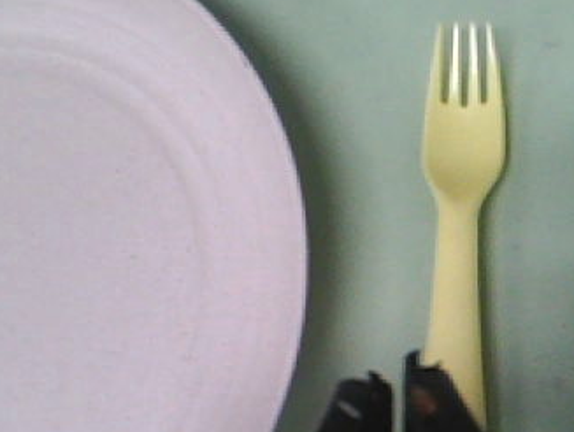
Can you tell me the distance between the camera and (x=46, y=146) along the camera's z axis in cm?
29.0

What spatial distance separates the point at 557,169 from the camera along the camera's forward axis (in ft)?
0.835

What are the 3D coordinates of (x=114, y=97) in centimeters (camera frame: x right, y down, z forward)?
(-5.6, -3.9, 29.0)

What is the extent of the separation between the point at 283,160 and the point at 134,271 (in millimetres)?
64

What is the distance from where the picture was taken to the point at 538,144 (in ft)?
0.845

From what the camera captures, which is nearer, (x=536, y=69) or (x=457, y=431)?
(x=457, y=431)

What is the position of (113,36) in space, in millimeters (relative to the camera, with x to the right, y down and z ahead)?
(-57, -59, 292)

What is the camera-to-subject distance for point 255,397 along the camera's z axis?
9.58 inches

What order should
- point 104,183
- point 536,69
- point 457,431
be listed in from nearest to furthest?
point 457,431, point 536,69, point 104,183

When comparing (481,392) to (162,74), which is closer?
(481,392)

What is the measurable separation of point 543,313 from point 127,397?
0.125 metres

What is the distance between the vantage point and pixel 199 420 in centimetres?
25.9

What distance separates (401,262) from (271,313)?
4.2 cm

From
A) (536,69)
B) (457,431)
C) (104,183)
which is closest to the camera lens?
(457,431)

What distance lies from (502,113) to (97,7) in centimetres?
13.5

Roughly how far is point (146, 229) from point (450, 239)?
9.5 cm

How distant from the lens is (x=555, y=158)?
255mm

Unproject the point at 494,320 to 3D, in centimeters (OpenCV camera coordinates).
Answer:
(6.0, 3.1, 24.8)

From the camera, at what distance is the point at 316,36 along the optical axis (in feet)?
0.926

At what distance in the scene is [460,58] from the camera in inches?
10.57

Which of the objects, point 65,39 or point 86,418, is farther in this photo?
point 65,39

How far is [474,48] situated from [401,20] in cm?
2.6

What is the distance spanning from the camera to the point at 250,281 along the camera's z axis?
265 mm
